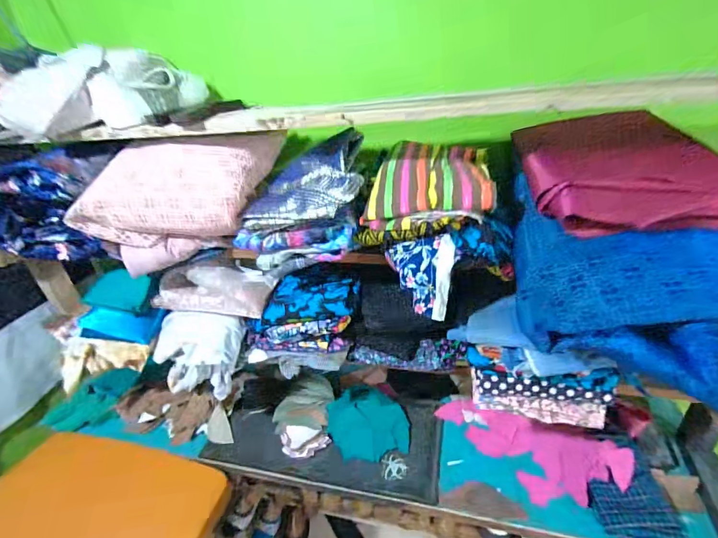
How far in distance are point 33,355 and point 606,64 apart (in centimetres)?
156.9

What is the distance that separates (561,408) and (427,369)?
0.22m

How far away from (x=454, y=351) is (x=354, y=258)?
0.24 m

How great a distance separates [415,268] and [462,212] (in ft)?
0.34

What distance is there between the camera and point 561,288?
0.41 meters

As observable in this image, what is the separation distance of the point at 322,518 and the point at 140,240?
44.59 inches

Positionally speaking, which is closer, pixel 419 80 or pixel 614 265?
pixel 614 265

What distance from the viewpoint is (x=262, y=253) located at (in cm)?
62.9

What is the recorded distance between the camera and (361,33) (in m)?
0.79

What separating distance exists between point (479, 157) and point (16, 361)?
1317mm

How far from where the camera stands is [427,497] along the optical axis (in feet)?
2.43

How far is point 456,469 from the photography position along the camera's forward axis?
2.650ft

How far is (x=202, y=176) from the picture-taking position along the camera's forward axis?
0.61m

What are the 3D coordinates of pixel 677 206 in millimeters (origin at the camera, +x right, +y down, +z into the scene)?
(366, -72, 432)

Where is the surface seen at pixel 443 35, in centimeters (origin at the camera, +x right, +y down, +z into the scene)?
(17.3, -48.3, 77.4)

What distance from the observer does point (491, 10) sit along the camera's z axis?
73.1 cm

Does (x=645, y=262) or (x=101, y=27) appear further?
(x=101, y=27)

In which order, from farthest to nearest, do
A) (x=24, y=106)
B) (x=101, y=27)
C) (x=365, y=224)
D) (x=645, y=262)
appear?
1. (x=101, y=27)
2. (x=24, y=106)
3. (x=365, y=224)
4. (x=645, y=262)

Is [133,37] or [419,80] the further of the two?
[133,37]

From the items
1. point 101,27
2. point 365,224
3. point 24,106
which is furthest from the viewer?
point 101,27

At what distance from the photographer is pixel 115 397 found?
1.09 m

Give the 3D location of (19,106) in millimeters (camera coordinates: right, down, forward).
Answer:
(-566, -271, 627)

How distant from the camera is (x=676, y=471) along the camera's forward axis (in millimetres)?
745
